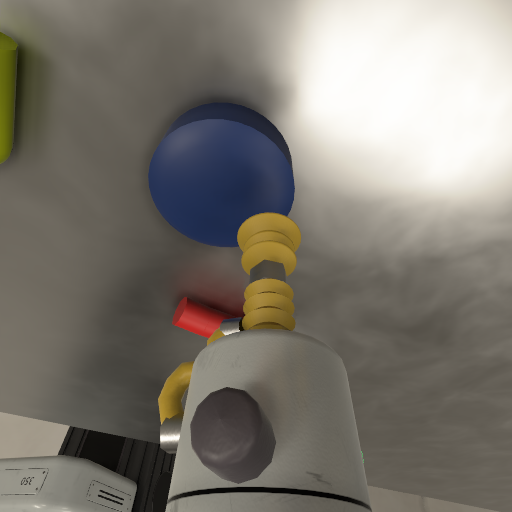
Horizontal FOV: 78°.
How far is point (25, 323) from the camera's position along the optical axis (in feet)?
0.865

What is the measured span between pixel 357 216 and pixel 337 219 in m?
0.011

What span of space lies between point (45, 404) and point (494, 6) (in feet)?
1.662

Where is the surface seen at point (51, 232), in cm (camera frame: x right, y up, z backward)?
(-12.6, 1.4, -19.5)

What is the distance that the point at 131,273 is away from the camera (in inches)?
8.59

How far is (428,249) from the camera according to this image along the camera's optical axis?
0.195 metres

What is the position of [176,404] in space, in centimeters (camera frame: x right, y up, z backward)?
(-2.1, -3.9, -8.3)

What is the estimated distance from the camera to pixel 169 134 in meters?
0.130

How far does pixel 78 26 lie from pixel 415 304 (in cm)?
24.8

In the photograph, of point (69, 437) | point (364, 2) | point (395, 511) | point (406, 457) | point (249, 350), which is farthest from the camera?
point (395, 511)

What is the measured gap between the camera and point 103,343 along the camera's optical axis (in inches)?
11.08

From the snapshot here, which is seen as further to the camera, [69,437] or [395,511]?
[395,511]

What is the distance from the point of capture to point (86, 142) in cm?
15.5

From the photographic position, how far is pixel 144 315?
9.88 inches

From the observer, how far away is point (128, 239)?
7.76 inches

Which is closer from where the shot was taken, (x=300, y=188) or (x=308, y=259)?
(x=300, y=188)

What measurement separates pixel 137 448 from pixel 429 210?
3.039 ft

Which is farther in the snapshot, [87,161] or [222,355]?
[87,161]

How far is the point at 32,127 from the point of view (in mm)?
151

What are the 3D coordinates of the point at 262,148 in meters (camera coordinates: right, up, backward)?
(0.003, 0.044, -0.130)

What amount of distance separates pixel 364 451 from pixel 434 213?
426mm

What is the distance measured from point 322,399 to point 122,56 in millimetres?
145

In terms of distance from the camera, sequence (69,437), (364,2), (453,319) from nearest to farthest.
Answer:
(364,2) → (453,319) → (69,437)
